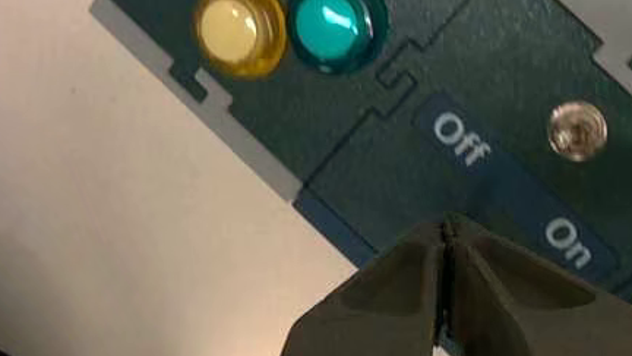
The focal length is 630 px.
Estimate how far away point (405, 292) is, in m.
0.09
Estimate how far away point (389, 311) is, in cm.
8.8
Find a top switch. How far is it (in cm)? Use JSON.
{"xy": [577, 131], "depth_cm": 18.0}
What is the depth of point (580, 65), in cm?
17.5
